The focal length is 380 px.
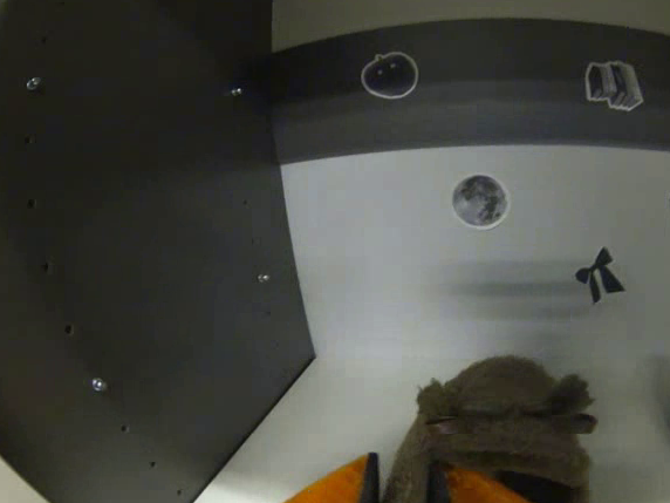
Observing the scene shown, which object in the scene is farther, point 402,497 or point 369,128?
point 369,128

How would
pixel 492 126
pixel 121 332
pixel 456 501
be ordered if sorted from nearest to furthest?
1. pixel 456 501
2. pixel 121 332
3. pixel 492 126

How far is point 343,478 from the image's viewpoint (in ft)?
0.365

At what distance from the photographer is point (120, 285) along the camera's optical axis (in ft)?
0.574

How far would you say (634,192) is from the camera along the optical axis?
207 mm

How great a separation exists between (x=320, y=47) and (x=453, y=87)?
0.396 feet

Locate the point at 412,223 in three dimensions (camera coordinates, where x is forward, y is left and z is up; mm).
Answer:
(290, -61, 26)

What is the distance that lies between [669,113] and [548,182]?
0.401ft

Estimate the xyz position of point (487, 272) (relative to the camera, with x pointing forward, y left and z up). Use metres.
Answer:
(0.275, -0.119, -0.017)

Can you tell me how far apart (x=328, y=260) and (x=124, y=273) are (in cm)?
18.9

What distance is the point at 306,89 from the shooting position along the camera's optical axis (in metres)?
0.291

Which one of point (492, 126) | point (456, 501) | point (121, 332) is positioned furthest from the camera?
point (492, 126)

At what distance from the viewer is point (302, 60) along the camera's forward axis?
285mm

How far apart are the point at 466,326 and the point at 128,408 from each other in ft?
0.861

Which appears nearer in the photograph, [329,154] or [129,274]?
[129,274]

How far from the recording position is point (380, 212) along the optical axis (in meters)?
0.300

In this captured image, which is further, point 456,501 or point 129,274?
point 129,274

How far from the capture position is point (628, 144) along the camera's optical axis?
0.199m

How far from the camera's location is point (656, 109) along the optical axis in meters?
0.180

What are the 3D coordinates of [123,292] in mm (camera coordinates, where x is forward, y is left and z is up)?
(177, 114, -20)

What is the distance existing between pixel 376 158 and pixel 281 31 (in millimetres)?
170

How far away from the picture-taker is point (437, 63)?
243 millimetres

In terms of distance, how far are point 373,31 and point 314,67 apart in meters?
0.059
